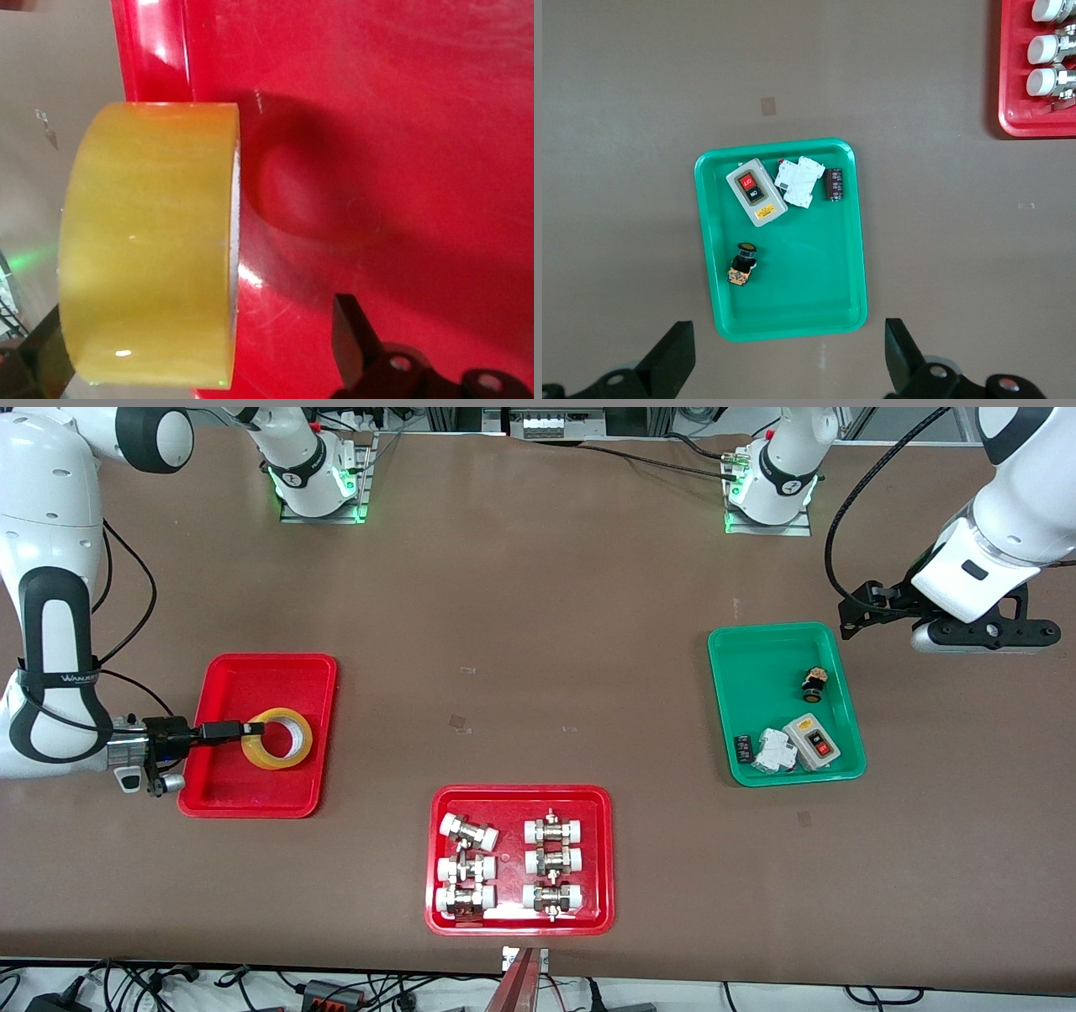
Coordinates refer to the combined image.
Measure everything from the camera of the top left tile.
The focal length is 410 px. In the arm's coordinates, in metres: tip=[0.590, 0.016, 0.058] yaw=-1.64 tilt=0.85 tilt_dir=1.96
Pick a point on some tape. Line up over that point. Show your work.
Tape: at (155, 236)
Where the gripper would land: (304, 238)
Gap right in the picture ≈ 0.010 m (as if seen from straight overhead; perspective puts the point's pixel left of the landing spot)
Gap up in the picture ≈ 0.055 m
Picture right, in the arm's axes = (cos(yaw), sin(yaw)) = (cos(-1.64), sin(-1.64)) = (-0.069, -0.998)
Picture up, in the arm's axes = (-sin(yaw), cos(yaw)) = (0.998, -0.069)
Move = gap right × picture right + gap up × picture up = 0.010 × (-0.069, -0.998) + 0.055 × (0.998, -0.069) = (0.054, -0.014) m
New position = tip + move = (0.590, 0.016) + (0.054, -0.014) = (0.644, 0.002) m
Distance to move = √(0.054² + (-0.014)²) = 0.056 m
Lined up to begin with (within 0.02 m)? 0.056 ≥ 0.02, so no
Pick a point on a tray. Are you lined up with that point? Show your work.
Tray: at (378, 55)
Where the gripper would land: (304, 238)
Gap right in the picture ≈ 0.026 m
Gap up in the picture ≈ 0.094 m
Picture right, in the arm's axes = (cos(yaw), sin(yaw)) = (cos(-1.64), sin(-1.64)) = (-0.069, -0.998)
Picture up, in the arm's axes = (-sin(yaw), cos(yaw)) = (0.998, -0.069)
Move = gap right × picture right + gap up × picture up = 0.026 × (-0.069, -0.998) + 0.094 × (0.998, -0.069) = (0.092, -0.032) m
New position = tip + move = (0.590, 0.016) + (0.092, -0.032) = (0.682, -0.016) m
Distance to move = √(0.092² + (-0.032)²) = 0.097 m
Lined up (within 0.02 m)? 0.097 ≥ 0.02, so no
